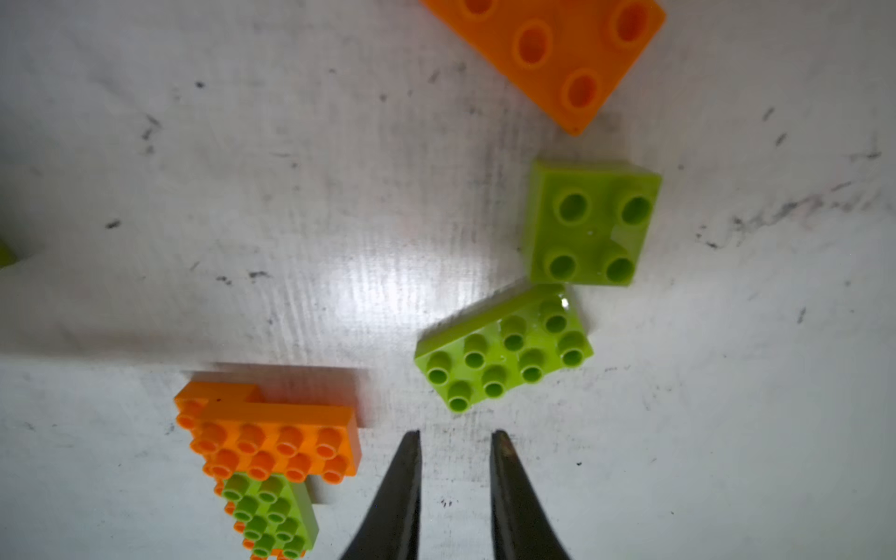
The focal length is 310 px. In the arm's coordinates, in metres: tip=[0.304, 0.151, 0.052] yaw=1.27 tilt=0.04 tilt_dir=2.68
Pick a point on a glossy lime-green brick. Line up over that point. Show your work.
Glossy lime-green brick: pixel (521, 341)
Where the gripper would land: (451, 369)
Offset right in the picture ≈ 0.026 m
Offset up in the picture ≈ 0.013 m
Picture right, in the arm's axes = (cos(yaw), sin(yaw)) = (cos(1.27), sin(1.27)) = (0.296, 0.955)
Picture up, in the arm's axes = (-sin(yaw), cos(yaw)) = (-0.955, 0.296)
Move = offset right × picture right + offset up × picture up = 0.026 × (0.296, 0.955) + 0.013 × (-0.955, 0.296) = (-0.005, 0.029) m
Target = tip + move = (0.304, 0.151) + (-0.005, 0.029) = (0.299, 0.180) m
Length of the move = √((-0.005)² + 0.029²) = 0.029 m
Lined up before moving (within 0.02 m)? 0.029 ≥ 0.02, so no
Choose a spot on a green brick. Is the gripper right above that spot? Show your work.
Green brick: pixel (272, 504)
Where the gripper would land: (451, 369)
Offset right in the picture ≈ -0.088 m
Offset up in the picture ≈ -0.073 m
Picture right, in the arm's axes = (cos(yaw), sin(yaw)) = (cos(1.27), sin(1.27)) = (0.296, 0.955)
Picture up, in the arm's axes = (-sin(yaw), cos(yaw)) = (-0.955, 0.296)
Move = offset right × picture right + offset up × picture up = -0.088 × (0.296, 0.955) + (-0.073) × (-0.955, 0.296) = (0.044, -0.106) m
Target = tip + move = (0.304, 0.151) + (0.044, -0.106) = (0.348, 0.045) m
Length of the move = √(0.044² + (-0.106)²) = 0.115 m
Lined up (within 0.02 m)? 0.115 ≥ 0.02, so no
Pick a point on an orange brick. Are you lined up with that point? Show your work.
Orange brick: pixel (259, 438)
Where the gripper would land: (451, 369)
Offset right in the picture ≈ -0.082 m
Offset up in the picture ≈ -0.027 m
Picture right, in the arm's axes = (cos(yaw), sin(yaw)) = (cos(1.27), sin(1.27)) = (0.296, 0.955)
Picture up, in the arm's axes = (-sin(yaw), cos(yaw)) = (-0.955, 0.296)
Move = offset right × picture right + offset up × picture up = -0.082 × (0.296, 0.955) + (-0.027) × (-0.955, 0.296) = (0.002, -0.086) m
Target = tip + move = (0.304, 0.151) + (0.002, -0.086) = (0.306, 0.065) m
Length of the move = √(0.002² + (-0.086)²) = 0.086 m
Lined up (within 0.02 m)? 0.086 ≥ 0.02, so no
